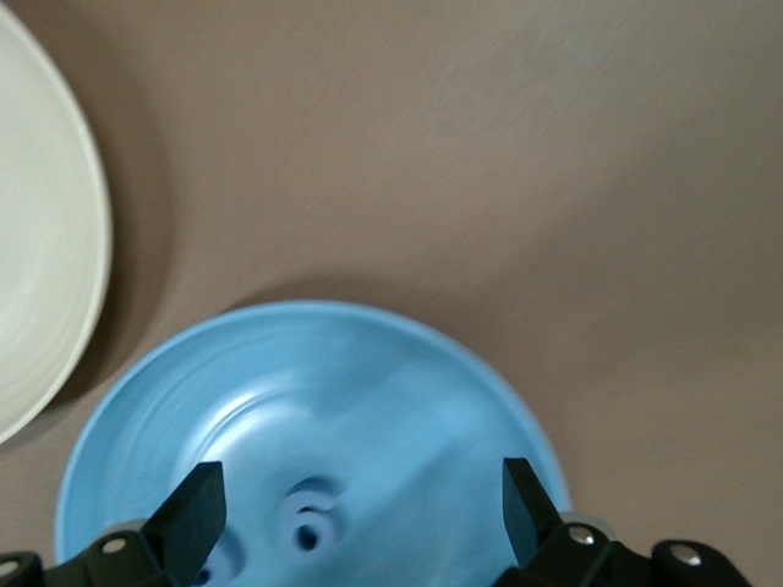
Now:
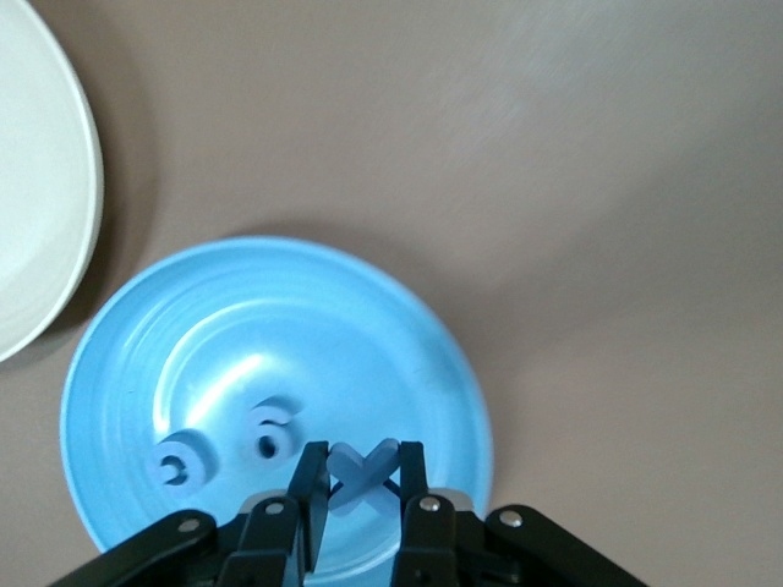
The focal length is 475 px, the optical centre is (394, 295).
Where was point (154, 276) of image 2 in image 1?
[176, 348]
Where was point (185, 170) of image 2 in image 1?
[206, 221]
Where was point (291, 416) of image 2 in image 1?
[335, 499]
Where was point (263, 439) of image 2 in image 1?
[302, 529]
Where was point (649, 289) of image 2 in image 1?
[726, 344]
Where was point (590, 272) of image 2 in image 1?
[663, 327]
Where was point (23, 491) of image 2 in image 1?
out of view
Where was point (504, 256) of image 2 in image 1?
[570, 311]
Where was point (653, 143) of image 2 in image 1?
[728, 188]
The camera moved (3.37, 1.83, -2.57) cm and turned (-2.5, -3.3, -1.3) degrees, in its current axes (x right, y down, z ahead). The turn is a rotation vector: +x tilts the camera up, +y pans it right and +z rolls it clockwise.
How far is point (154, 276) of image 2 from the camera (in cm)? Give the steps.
Match in image 1: (176, 348)
Lens distortion: small
Corrected for the turn = (176, 348) rotated by (2.5, 3.3, 1.3) degrees = (208, 322)
Disparity in x = 208 - 154 = 54 px
Pixels from centre = 208 - 394 = -186 px
Depth = (focal length × move right - pixels from centre × move ahead) / disparity = (475 × 3.37 - (-186) × (-2.57)) / 54 = (1600.75 - 478.02) / 54 = 1122.73 / 54 = 20.8 cm
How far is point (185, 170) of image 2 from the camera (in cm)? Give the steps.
Match in image 1: (206, 221)
Lens distortion: small
Corrected for the turn = (206, 221) rotated by (2.5, 3.3, 1.3) degrees = (238, 197)
Disparity in x = 238 - 185 = 53 px
Pixels from centre = 238 - 394 = -156 px
Depth = (focal length × move right - pixels from centre × move ahead) / disparity = (475 × 3.37 - (-156) × (-2.57)) / 53 = (1600.75 - 400.92) / 53 = 1199.83 / 53 = 22.6 cm
